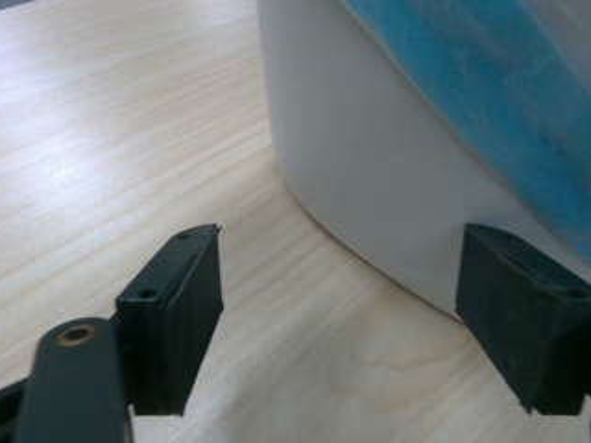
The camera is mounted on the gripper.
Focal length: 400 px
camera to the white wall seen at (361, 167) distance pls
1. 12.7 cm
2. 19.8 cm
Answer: 1
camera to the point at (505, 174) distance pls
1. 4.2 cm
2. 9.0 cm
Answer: 2
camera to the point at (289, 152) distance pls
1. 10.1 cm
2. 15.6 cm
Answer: 2
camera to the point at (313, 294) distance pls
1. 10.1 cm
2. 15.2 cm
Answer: 2
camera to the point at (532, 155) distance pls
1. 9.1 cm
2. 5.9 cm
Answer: 1
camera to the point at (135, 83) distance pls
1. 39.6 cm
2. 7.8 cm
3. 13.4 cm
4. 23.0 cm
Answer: 4
